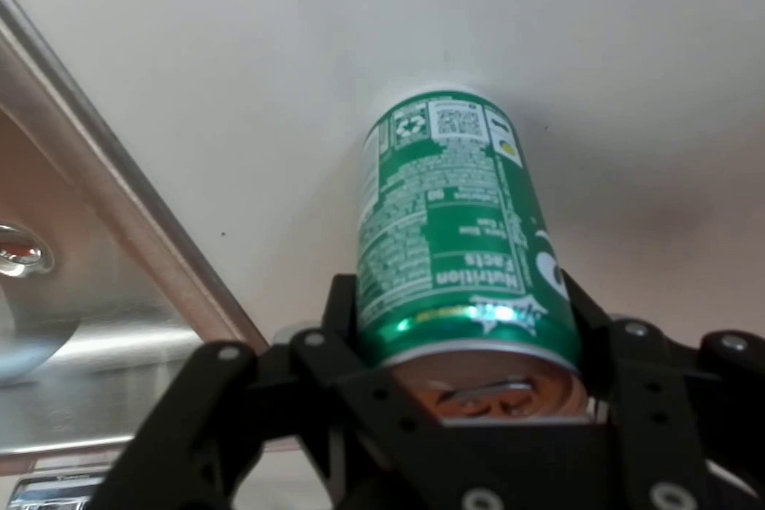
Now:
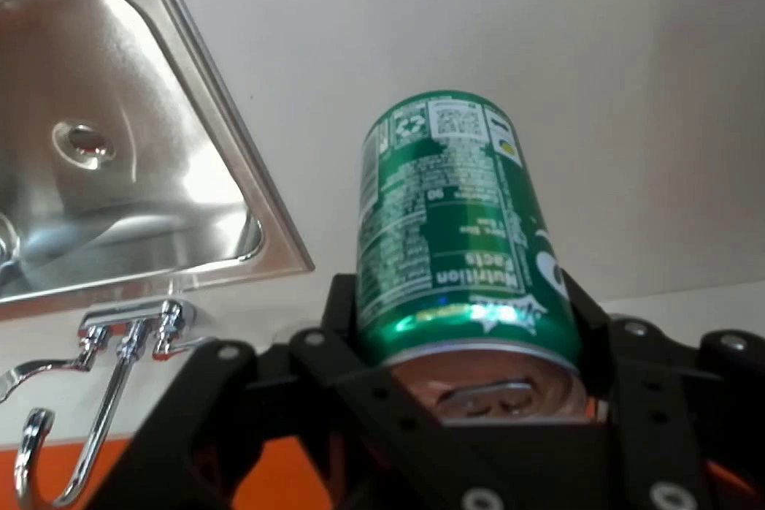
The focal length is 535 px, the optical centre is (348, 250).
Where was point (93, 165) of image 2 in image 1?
[25, 274]
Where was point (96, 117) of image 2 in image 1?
[20, 214]
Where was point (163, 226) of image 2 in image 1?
[126, 357]
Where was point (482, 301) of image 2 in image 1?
moved
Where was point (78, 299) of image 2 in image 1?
[7, 464]
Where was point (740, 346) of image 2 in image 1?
on the gripper
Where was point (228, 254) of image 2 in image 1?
hidden
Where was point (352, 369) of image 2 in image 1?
on the gripper
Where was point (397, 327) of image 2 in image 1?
moved
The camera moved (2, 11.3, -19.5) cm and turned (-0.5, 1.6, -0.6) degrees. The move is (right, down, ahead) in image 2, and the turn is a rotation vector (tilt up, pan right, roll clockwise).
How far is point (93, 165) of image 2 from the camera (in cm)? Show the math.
Same point in image 1: (25, 274)
Lens distortion: small
With the camera's turn undone = (25, 274) rotated by (0.5, -1.6, 0.6) degrees = (4, 266)
Parallax in y = 266 - 165 = 101 px
Pixels from centre = 266 - 250 = 16 px
Depth = (focal length * move down - pixels from centre * move ahead) / parallax = (535 * 11.3 - 16 * (-19.5)) / 101 = (6045.5 - (-312)) / 101 = 6357.5 / 101 = 62.9 cm
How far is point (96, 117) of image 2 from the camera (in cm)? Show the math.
Same point in image 1: (20, 214)
Lens distortion: small
With the camera's turn undone = (20, 214) rotated by (0.5, -1.6, 0.6) degrees = (-1, 205)
Parallax in x = -1 - 96 = -97 px
Pixels from centre = -1 - 348 = -349 px
Depth = (focal length * move right - pixels from centre * move ahead) / parallax = (535 * 2 - (-349) * (-19.5)) / (-97) = (1070 - 6805.5) / (-97) = -5735.5 / (-97) = 59.1 cm
